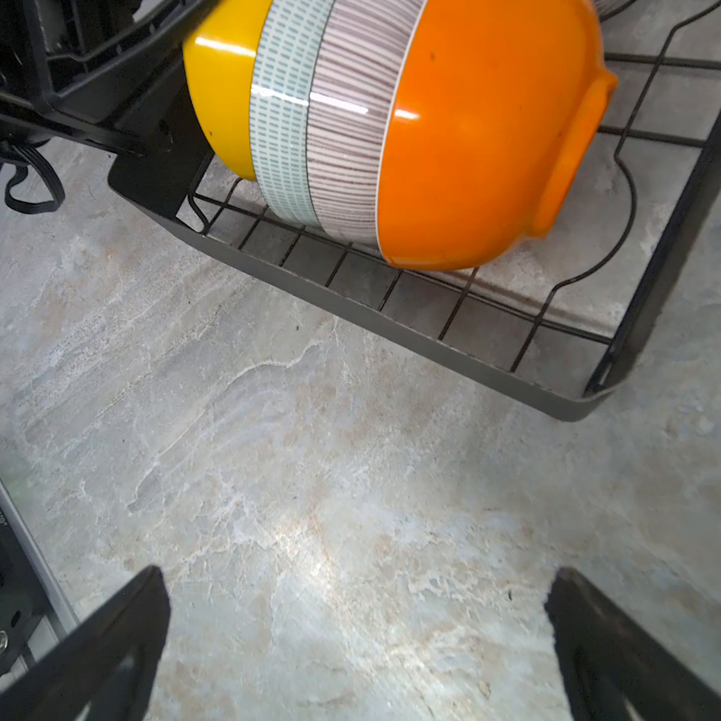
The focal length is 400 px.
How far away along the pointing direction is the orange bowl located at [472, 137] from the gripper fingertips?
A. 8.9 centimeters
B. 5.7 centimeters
A. 8.9 centimeters

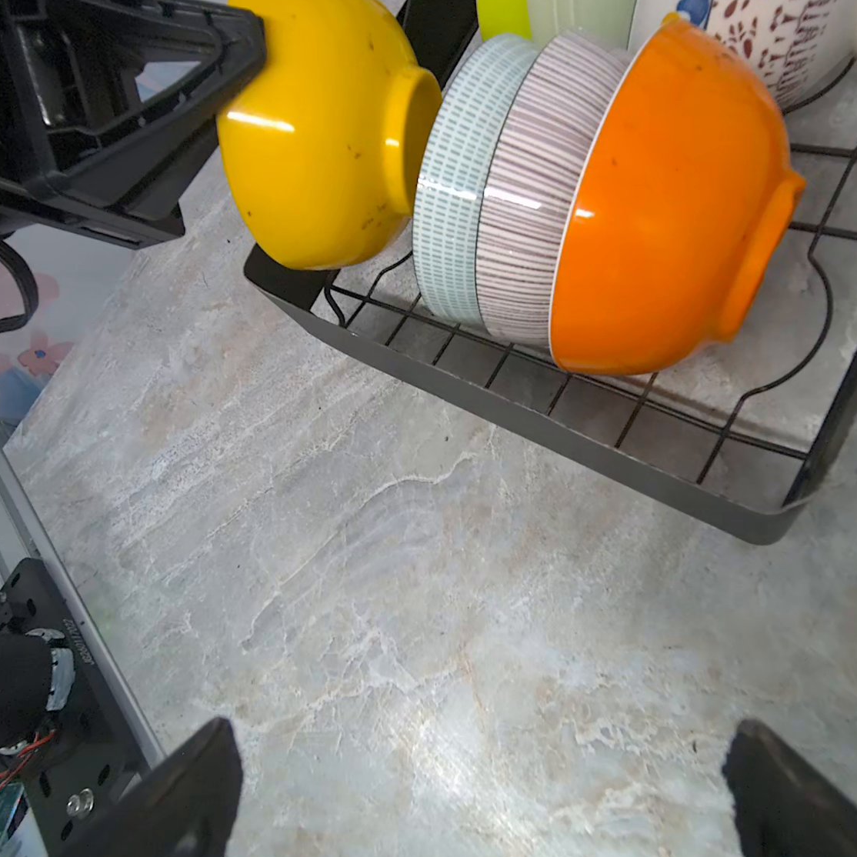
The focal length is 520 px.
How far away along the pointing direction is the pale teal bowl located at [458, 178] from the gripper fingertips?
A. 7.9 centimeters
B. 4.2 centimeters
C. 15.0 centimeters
C. 15.0 centimeters

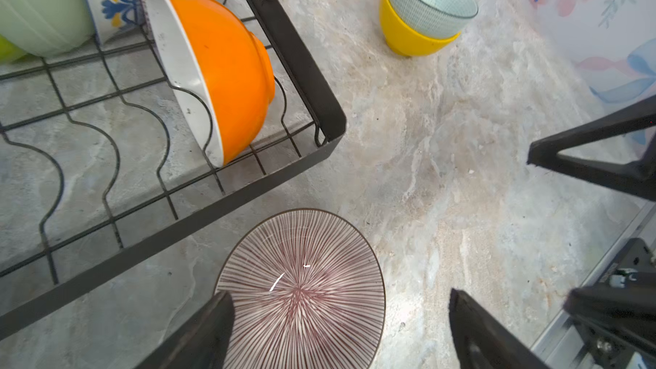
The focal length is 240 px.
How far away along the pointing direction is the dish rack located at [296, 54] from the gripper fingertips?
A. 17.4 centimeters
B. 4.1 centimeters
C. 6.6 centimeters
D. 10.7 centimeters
A. 17.4 centimeters

